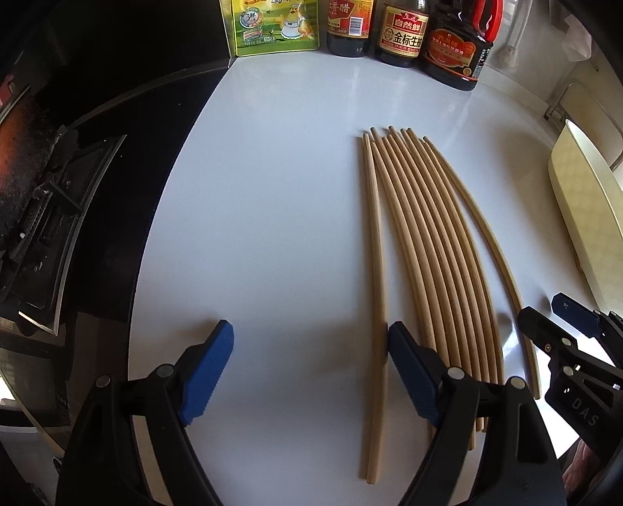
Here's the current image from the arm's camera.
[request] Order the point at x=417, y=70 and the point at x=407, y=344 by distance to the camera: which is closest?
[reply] the point at x=407, y=344
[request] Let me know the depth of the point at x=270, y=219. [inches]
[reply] approximately 5.7 in
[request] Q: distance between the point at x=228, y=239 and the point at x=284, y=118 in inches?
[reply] approximately 4.8 in
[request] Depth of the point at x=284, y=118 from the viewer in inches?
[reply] approximately 7.2 in
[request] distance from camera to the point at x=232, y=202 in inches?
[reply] approximately 5.9 in
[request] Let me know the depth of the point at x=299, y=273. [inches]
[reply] approximately 5.2 in
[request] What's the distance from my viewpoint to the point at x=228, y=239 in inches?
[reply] approximately 5.5 in
